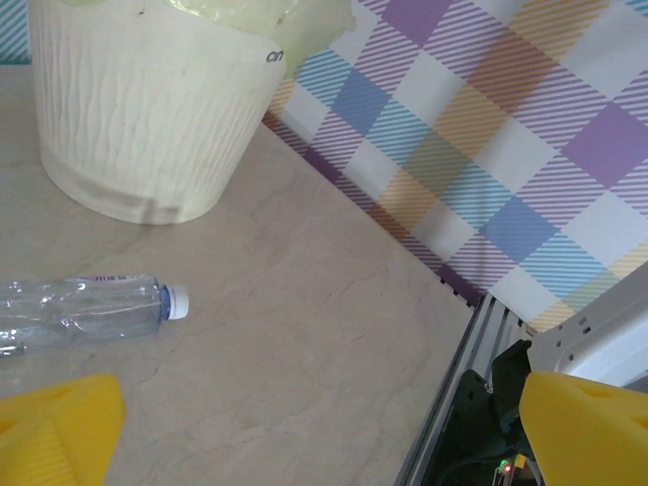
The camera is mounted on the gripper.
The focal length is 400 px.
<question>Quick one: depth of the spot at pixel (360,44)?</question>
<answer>Depth: 67.6 centimetres.</answer>
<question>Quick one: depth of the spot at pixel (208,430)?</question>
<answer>Depth: 34.2 centimetres.</answer>
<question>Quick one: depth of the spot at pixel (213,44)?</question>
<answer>Depth: 30.5 centimetres.</answer>
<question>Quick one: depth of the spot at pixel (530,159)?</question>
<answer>Depth: 60.9 centimetres.</answer>
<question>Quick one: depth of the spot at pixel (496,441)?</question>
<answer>Depth: 41.3 centimetres.</answer>
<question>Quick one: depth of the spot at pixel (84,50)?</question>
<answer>Depth: 30.6 centimetres.</answer>
